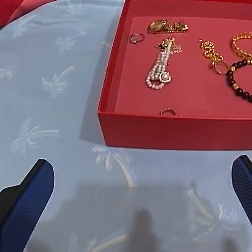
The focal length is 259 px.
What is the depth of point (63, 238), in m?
0.169
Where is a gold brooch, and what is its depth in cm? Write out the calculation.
Position in the image: (167, 25)
Endpoints: (148, 27), (187, 25)
Span in the image = √((187 − 148)² + (27 − 25)²) = 39 px
True span ≈ 5.6 cm
Distance = focal length × true span / span in the image = 259 × 5.6 / 39 = 37.2 cm
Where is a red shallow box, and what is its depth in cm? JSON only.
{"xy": [220, 132], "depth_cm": 20.6}
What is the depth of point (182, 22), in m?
0.362
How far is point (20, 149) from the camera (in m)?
0.230
